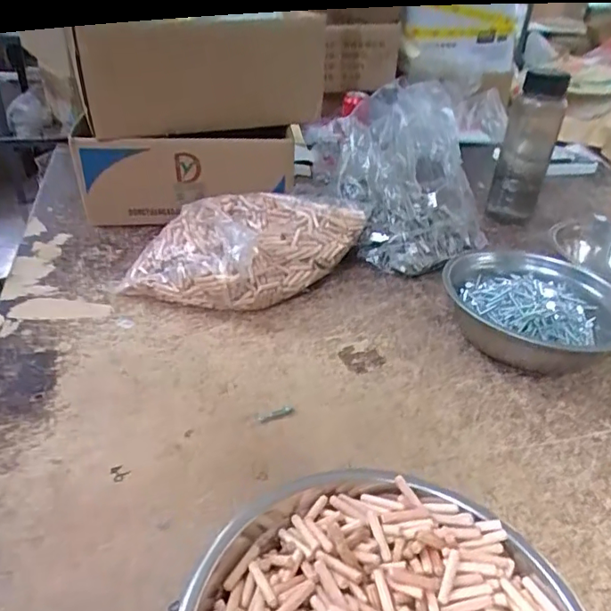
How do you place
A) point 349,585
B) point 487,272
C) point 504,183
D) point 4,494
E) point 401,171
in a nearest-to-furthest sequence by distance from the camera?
1. point 349,585
2. point 4,494
3. point 487,272
4. point 401,171
5. point 504,183

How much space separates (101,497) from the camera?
1.265 ft

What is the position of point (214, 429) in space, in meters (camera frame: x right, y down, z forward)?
(-0.080, 0.108, 0.450)

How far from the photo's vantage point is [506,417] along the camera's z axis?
19.34 inches

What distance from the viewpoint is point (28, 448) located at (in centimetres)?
41.8

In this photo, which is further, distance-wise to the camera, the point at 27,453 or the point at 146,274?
the point at 146,274

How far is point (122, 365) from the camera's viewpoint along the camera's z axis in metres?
0.513

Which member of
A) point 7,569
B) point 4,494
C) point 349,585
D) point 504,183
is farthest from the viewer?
point 504,183

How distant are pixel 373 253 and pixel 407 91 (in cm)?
68.3

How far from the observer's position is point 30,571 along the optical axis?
13.21 inches

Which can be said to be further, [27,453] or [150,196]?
[150,196]

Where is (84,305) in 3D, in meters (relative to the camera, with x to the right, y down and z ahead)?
(-0.255, 0.001, 0.594)

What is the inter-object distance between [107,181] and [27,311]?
261 mm

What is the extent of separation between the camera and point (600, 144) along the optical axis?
2313 mm

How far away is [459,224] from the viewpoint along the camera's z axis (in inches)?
31.36

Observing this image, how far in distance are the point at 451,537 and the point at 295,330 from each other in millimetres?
309

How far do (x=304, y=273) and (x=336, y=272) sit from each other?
0.086m

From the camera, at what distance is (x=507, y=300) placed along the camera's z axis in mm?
554

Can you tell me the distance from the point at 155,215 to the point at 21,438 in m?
0.415

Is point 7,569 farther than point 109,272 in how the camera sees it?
No

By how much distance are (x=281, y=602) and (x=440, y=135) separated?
0.761m

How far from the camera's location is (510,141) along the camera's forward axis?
877 mm

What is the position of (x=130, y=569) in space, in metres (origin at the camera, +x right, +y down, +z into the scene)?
(-0.116, 0.175, 0.341)
